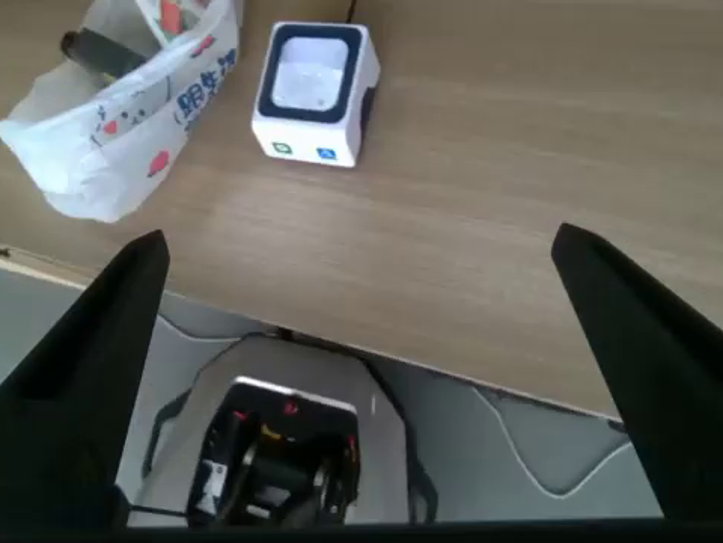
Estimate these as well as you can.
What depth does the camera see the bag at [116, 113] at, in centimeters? ~41.3 centimeters.
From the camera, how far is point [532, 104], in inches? ~17.9 inches.
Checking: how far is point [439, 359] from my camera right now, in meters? ~0.410 meters.
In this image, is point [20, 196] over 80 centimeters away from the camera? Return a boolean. False
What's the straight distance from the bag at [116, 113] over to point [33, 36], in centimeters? ~28.3 centimeters.
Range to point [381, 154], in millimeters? ~461 millimeters.
